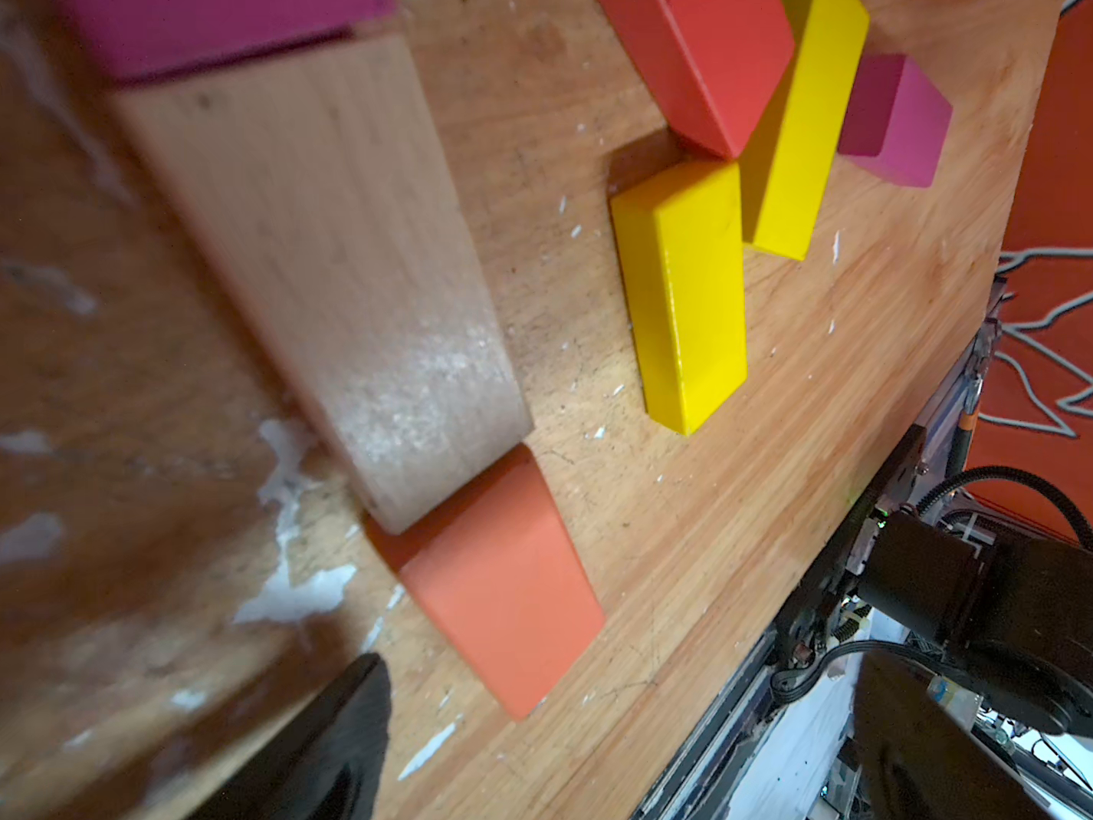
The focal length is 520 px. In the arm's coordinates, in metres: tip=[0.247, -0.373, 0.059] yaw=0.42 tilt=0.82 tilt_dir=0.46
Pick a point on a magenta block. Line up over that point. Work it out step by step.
Magenta block: pixel (171, 6)
Going straight down, the gripper lands at: (536, 601)
Offset right in the image ≈ -0.034 m
Offset up in the image ≈ 0.096 m
Image right, in the arm's axes = (cos(yaw), sin(yaw)) = (cos(0.42), sin(0.42)) = (0.913, 0.408)
Image up, in the arm's axes = (-sin(yaw), cos(yaw)) = (-0.408, 0.913)
Move = offset right × image right + offset up × image up = -0.034 × (0.913, 0.408) + 0.096 × (-0.408, 0.913) = (-0.070, 0.074) m
New position = tip + move = (0.247, -0.373) + (-0.070, 0.074) = (0.177, -0.299) m
Length of the move = √((-0.070)² + 0.074²) = 0.102 m
Already lined up (within 0.02 m)? 0.102 ≥ 0.02, so no
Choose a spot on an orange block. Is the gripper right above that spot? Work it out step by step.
Orange block: pixel (487, 565)
Going straight down, the gripper lands at: (536, 601)
Offset right in the image ≈ -0.010 m
Offset up in the image ≈ 0.017 m
Image right, in the arm's axes = (cos(yaw), sin(yaw)) = (cos(0.42), sin(0.42)) = (0.913, 0.408)
Image up, in the arm's axes = (-sin(yaw), cos(yaw)) = (-0.408, 0.913)
Move = offset right × image right + offset up × image up = -0.010 × (0.913, 0.408) + 0.017 × (-0.408, 0.913) = (-0.016, 0.011) m
New position = tip + move = (0.247, -0.373) + (-0.016, 0.011) = (0.231, -0.362) m
Length of the move = √((-0.016)² + 0.011²) = 0.019 m
Lined up (within 0.02 m)? 0.019 < 0.02, so yes
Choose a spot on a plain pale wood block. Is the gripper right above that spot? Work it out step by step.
Plain pale wood block: pixel (293, 153)
Going straight down, the gripper lands at: (536, 601)
Offset right in the image ≈ -0.026 m
Offset up in the image ≈ 0.084 m
Image right, in the arm's axes = (cos(yaw), sin(yaw)) = (cos(0.42), sin(0.42)) = (0.913, 0.408)
Image up, in the arm's axes = (-sin(yaw), cos(yaw)) = (-0.408, 0.913)
Move = offset right × image right + offset up × image up = -0.026 × (0.913, 0.408) + 0.084 × (-0.408, 0.913) = (-0.058, 0.066) m
New position = tip + move = (0.247, -0.373) + (-0.058, 0.066) = (0.189, -0.307) m
Length of the move = √((-0.058)² + 0.066²) = 0.088 m
Lined up (within 0.02 m)? 0.088 ≥ 0.02, so no
